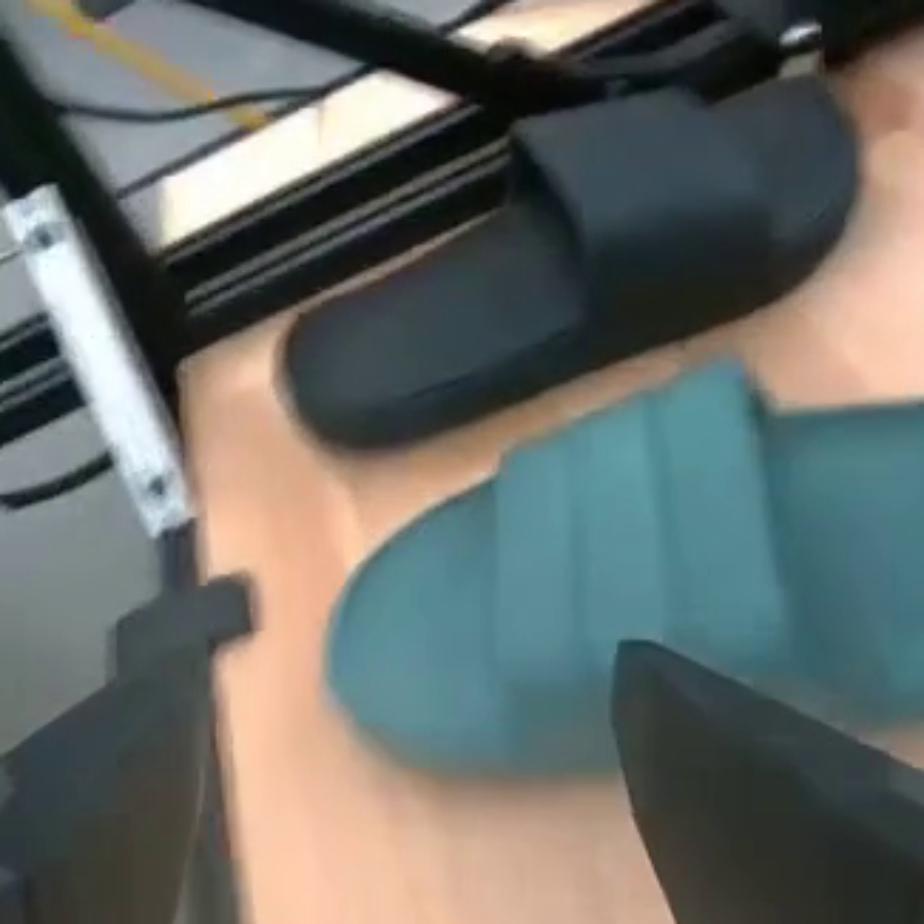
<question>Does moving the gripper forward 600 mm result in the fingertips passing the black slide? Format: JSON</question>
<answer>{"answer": true}</answer>
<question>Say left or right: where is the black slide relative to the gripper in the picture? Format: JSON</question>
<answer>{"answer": "right"}</answer>
